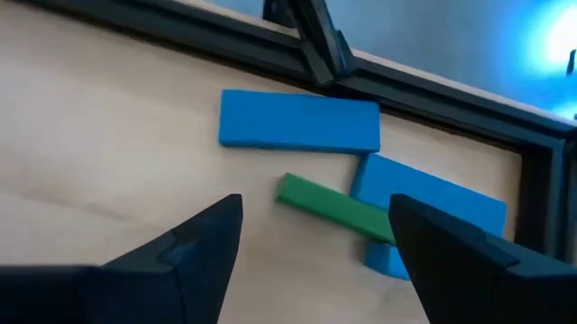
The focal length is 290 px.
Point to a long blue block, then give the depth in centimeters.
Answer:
(299,121), 17.2 centimeters

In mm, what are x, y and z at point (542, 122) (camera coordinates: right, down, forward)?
(176, -26, 199)

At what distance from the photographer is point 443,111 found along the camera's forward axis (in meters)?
0.188

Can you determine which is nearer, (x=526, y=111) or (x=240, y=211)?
(x=240, y=211)

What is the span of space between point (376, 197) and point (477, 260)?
109mm

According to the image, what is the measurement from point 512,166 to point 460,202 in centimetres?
5.7

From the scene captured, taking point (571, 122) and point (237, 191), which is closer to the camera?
point (237, 191)

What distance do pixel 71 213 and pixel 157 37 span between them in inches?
4.49

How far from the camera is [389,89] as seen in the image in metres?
0.183

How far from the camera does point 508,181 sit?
199 millimetres

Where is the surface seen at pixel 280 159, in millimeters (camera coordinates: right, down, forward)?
(-4, -1, 182)

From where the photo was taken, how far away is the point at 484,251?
0.063m

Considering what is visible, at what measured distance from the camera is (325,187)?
171mm

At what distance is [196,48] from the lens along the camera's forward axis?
17.8 cm

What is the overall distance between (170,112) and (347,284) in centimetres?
15.0

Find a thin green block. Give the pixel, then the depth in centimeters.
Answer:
(333, 207), 16.9 centimeters

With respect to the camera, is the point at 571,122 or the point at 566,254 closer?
the point at 566,254

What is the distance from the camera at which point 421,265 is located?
8.7cm

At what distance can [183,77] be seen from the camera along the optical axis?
0.181 meters
